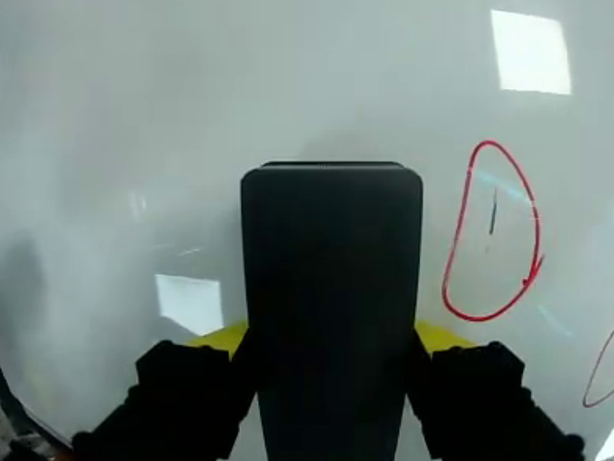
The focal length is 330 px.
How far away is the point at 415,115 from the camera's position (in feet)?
0.348

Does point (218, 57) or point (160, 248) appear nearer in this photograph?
point (218, 57)

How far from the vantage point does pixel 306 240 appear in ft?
0.277

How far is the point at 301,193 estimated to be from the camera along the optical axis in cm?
8.2

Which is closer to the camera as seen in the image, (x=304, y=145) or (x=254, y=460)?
(x=304, y=145)

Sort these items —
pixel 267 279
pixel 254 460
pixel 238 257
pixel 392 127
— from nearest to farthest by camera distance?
pixel 267 279 < pixel 392 127 < pixel 238 257 < pixel 254 460

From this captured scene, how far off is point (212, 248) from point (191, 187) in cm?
2.6

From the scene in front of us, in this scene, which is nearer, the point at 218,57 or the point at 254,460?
the point at 218,57

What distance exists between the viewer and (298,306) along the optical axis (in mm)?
88

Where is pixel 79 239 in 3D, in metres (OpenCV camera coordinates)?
(-0.125, 0.008, 0.150)

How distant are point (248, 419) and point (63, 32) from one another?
0.808ft

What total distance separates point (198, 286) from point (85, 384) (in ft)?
0.478

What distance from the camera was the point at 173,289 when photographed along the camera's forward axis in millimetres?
140

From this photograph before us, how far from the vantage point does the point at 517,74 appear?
94 millimetres

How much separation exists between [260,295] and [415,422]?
4.06 inches

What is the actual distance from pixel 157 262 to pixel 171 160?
4.6 centimetres

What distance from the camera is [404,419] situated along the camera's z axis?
0.129 metres

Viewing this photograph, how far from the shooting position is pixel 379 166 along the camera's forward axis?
80 millimetres

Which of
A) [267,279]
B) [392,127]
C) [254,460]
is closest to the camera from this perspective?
[267,279]

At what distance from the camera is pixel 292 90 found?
0.373 feet

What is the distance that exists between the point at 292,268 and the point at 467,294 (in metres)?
0.071

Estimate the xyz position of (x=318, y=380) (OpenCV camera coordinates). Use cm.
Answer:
(0.3, 4.5, 9.3)

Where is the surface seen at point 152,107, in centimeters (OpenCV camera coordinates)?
(-6.9, -5.3, 12.7)
